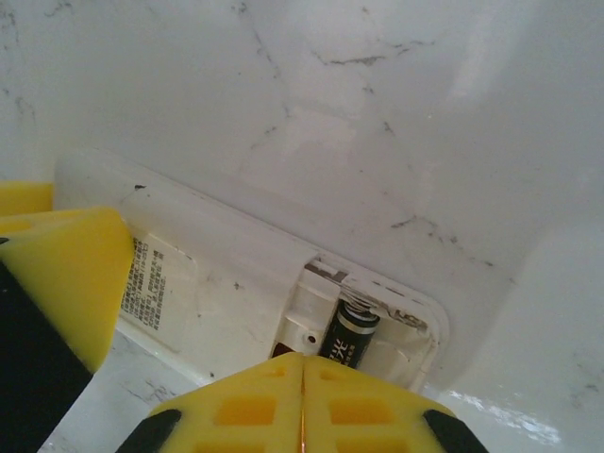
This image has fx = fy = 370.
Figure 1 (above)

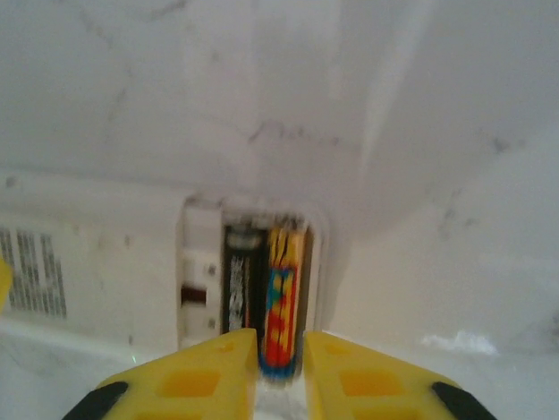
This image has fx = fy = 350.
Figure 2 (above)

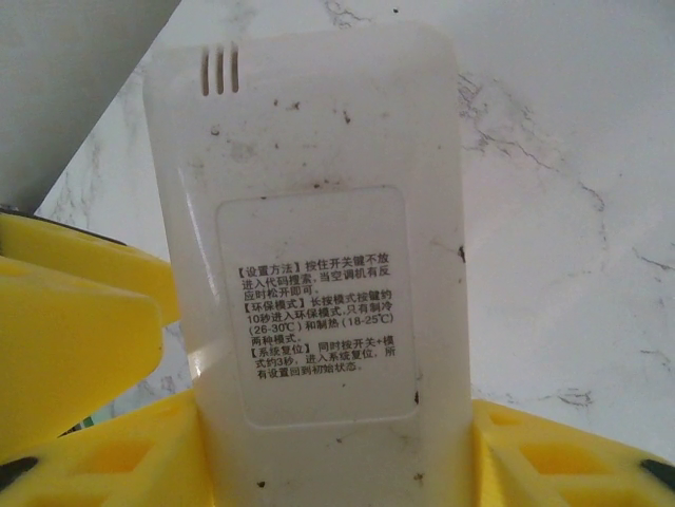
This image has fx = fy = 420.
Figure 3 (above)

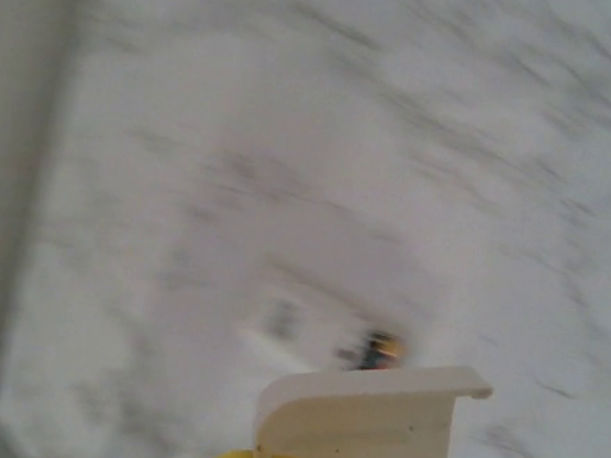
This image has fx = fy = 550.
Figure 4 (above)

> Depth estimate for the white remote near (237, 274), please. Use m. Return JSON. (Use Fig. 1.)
{"estimate_m": 0.092}
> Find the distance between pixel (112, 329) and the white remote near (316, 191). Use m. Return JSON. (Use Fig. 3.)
{"estimate_m": 0.045}
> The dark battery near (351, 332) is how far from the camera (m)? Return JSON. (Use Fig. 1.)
{"estimate_m": 0.087}
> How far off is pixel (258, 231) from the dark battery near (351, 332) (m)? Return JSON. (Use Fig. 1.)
{"estimate_m": 0.035}
